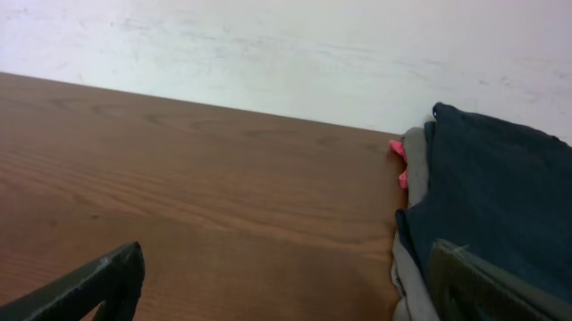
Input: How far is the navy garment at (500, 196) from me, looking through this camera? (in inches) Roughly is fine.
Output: 14 in
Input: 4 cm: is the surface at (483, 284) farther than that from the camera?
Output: yep
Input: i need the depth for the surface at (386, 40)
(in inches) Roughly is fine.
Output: 20 in
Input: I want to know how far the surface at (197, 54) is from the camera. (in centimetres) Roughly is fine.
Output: 58 cm
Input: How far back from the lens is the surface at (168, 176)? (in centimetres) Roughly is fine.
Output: 40 cm
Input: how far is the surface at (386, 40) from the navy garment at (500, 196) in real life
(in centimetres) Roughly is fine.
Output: 32 cm
